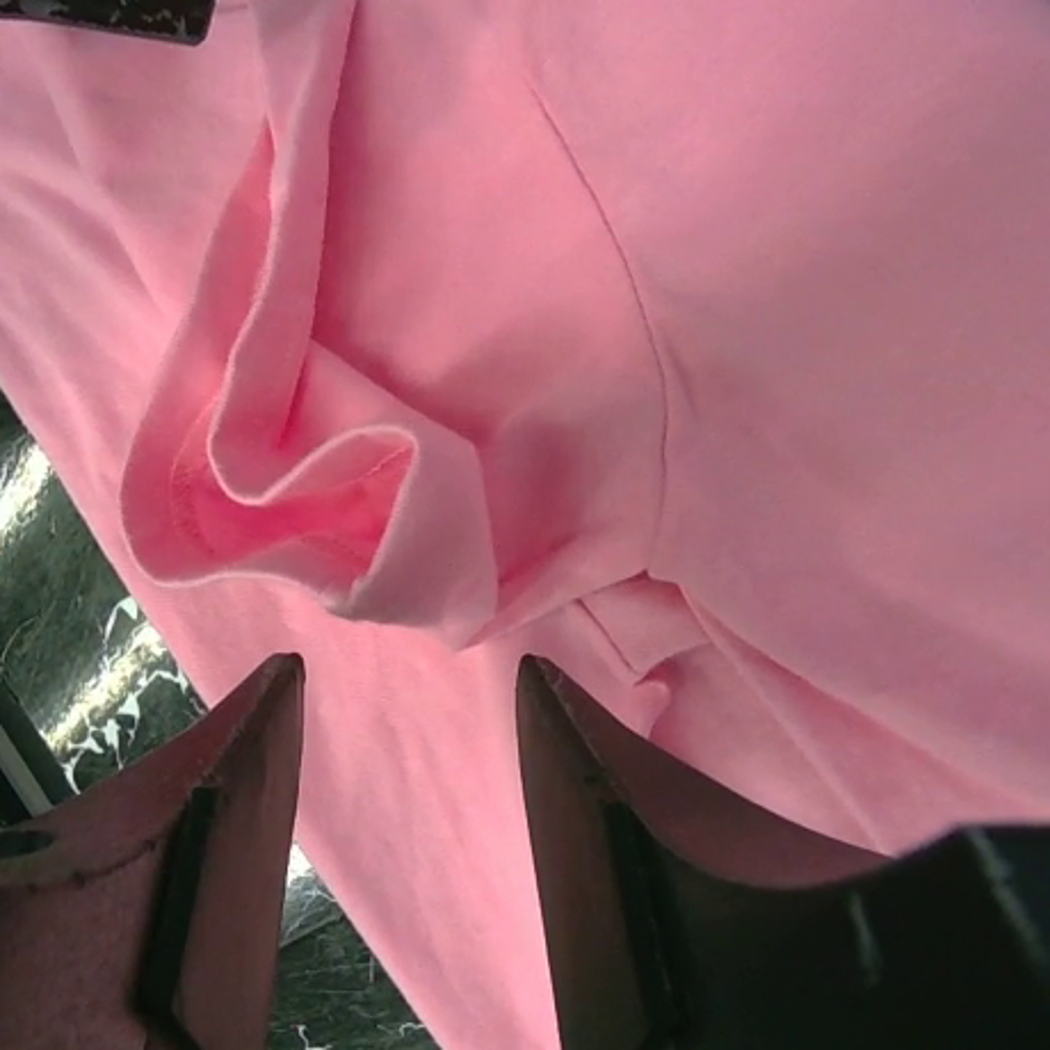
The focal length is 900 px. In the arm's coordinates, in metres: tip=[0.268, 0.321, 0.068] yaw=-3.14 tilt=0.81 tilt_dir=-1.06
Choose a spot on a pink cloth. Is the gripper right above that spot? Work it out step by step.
Pink cloth: at (669, 348)
Where the gripper would land: (473, 634)
Error right in the picture ≈ 0.033 m
Error up in the picture ≈ 0.054 m
Picture right, in the arm's axes = (cos(yaw), sin(yaw)) = (cos(-3.14), sin(-3.14)) = (-1.000, -0.002)
Picture up, in the arm's axes = (-sin(yaw), cos(yaw)) = (0.002, -1.000)
Move = error right · picture right + error up · picture up = 0.033 · (-1.000, -0.002) + 0.054 · (0.002, -1.000) = (-0.033, -0.054) m
Goal = tip + move = (0.268, 0.321) + (-0.033, -0.054) = (0.235, 0.267) m
Length of the move = √((-0.033)² + (-0.054)²) = 0.063 m
Lined up (within 0.02 m)? 0.063 ≥ 0.02, so no
